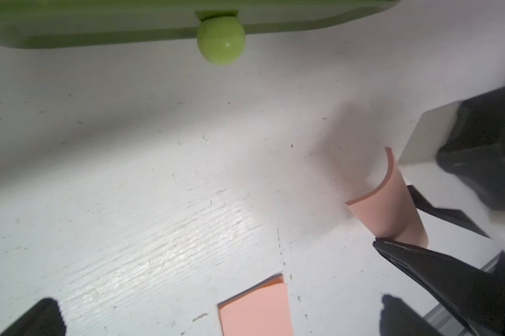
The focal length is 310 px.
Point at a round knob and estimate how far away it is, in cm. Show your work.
Pixel: (221, 31)
Edge pixels: (196, 40), (245, 40)
Apparent size = 245 - 196 = 49 px
Real size ≈ 2.3 cm
Depth = focal length × real size / apparent size = 310 × 2.3 / 49 = 14.6 cm
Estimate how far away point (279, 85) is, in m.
0.214
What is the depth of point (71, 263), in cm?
16.8
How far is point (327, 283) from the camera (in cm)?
24.4
